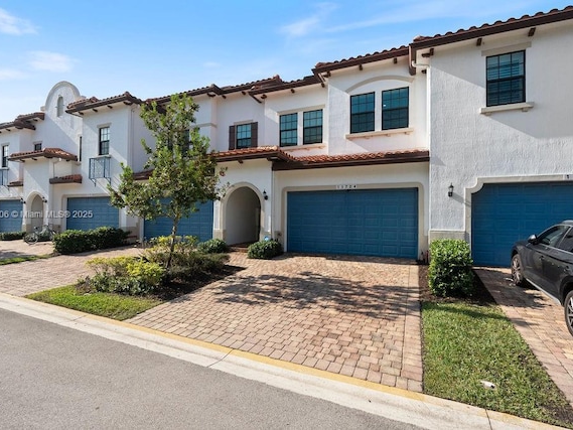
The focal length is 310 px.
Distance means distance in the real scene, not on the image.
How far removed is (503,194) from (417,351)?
805 cm

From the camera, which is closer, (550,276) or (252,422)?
(252,422)

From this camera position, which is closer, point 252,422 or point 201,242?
point 252,422

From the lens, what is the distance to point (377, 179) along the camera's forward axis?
12217 mm

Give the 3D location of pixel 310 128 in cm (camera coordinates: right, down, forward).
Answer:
(117, -421, 1490)

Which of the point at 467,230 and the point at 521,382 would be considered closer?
the point at 521,382

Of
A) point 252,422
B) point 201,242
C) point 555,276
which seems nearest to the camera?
point 252,422

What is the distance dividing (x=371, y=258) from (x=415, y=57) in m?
7.49

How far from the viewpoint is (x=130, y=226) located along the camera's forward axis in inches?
690

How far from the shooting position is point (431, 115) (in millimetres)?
10642

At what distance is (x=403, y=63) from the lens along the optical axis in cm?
1279

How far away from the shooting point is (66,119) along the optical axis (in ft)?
68.6

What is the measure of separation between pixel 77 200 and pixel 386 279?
19.6 meters

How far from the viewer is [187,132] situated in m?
9.11

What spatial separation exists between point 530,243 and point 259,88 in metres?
13.1

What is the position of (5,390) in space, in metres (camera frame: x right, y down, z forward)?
(-3.25, 2.03, 3.53)

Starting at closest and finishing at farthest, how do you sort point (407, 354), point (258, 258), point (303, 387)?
1. point (303, 387)
2. point (407, 354)
3. point (258, 258)

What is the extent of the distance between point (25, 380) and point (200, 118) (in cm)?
1545

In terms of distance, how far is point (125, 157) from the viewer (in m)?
17.5

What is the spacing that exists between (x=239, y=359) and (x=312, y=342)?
120 centimetres

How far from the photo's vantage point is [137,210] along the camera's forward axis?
875cm

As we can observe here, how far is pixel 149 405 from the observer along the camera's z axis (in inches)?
130

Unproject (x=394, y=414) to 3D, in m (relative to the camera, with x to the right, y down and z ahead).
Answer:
(1.13, 2.10, 3.24)
